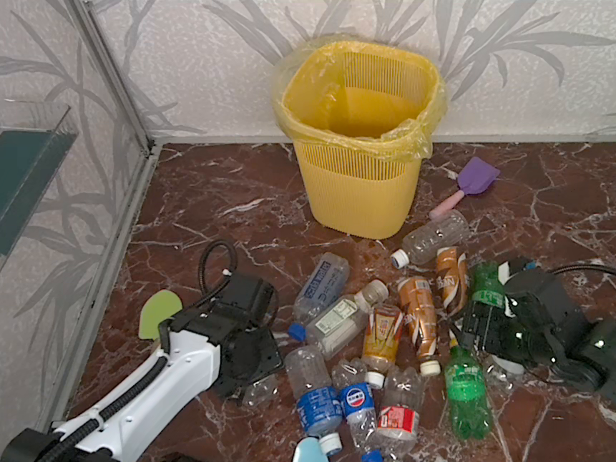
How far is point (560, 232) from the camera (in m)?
1.082
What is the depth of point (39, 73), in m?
0.910
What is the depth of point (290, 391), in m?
0.837
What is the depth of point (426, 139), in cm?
83.2
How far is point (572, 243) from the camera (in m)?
1.067
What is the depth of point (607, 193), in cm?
114.6
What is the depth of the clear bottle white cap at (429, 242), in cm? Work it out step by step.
Real size ≈ 17.5 cm
Edges: (391, 262), (467, 221)
Size in pixels = √((467 - 391)² + (262 - 221)²) = 86 px
Focal length ≈ 530 px
Distance from the camera = focal length × real size / size in pixels = 530 × 17.5 / 86 = 107.8 cm
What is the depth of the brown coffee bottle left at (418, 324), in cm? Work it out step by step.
Real size ≈ 16.4 cm
Edges: (416, 275), (421, 374)
Size in pixels = √((421 - 416)² + (374 - 275)²) = 99 px
Distance from the camera = focal length × real size / size in pixels = 530 × 16.4 / 99 = 87.8 cm
